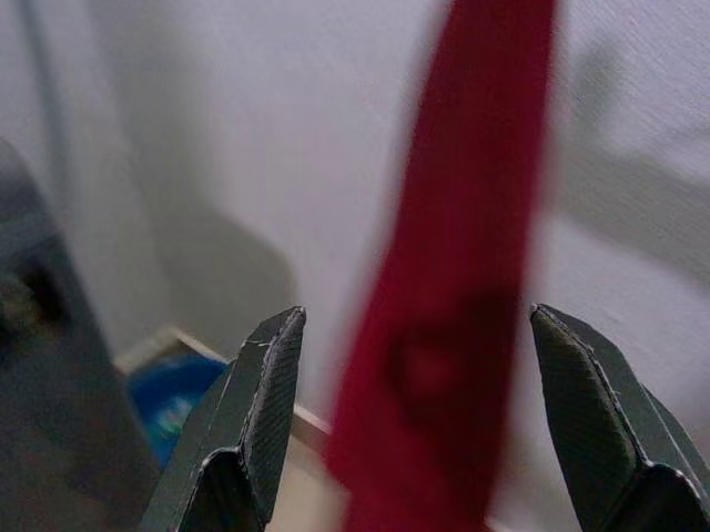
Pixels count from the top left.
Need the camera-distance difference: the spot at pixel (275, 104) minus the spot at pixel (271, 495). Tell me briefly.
Just about 0.492 metres.
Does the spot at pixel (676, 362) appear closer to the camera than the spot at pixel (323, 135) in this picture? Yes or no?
yes
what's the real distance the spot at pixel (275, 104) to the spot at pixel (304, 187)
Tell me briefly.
Estimated: 0.112 metres.
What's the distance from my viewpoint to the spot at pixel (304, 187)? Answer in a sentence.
I'd estimate 0.611 metres.
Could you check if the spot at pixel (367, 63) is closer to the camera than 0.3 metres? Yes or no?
no
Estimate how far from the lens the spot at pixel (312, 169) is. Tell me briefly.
Somewhere near 0.587 metres.
